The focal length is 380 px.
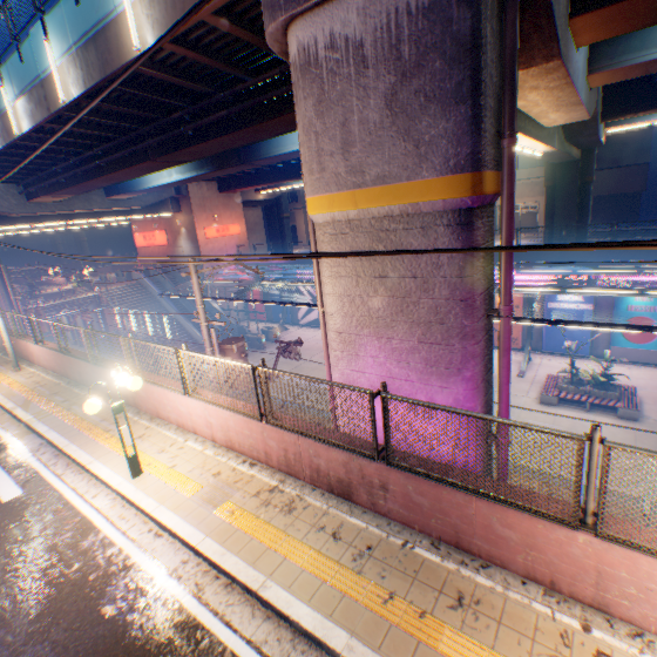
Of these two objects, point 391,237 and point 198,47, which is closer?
point 391,237

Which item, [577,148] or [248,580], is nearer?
[248,580]

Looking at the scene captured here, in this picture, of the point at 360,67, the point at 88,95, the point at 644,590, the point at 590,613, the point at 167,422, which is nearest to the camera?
the point at 644,590

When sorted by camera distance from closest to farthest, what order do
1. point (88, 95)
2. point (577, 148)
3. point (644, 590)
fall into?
point (644, 590) → point (88, 95) → point (577, 148)

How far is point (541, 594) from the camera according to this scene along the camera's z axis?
15.6ft

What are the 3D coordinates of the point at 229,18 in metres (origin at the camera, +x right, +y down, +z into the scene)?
(-2.38, -7.43, 8.72)

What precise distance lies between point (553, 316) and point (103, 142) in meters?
27.5

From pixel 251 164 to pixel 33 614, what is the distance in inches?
807

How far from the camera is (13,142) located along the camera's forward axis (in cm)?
1614

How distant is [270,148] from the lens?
18970 millimetres

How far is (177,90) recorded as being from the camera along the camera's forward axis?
13.0 meters

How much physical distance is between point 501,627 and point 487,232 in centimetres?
535

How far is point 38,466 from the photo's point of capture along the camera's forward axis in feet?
29.1

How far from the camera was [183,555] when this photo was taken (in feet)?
19.8

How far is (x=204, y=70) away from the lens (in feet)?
37.8

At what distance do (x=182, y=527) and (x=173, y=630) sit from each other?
5.12 feet

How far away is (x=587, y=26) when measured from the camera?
7.63 meters

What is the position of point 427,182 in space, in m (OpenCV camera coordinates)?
(1.50, -2.22, 5.66)

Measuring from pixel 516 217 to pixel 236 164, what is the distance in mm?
36206

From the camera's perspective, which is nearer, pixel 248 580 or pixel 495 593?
pixel 495 593

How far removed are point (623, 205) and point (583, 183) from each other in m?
19.2

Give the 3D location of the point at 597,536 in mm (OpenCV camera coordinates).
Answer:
(2897, 2238, 4181)

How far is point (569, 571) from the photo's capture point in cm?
457
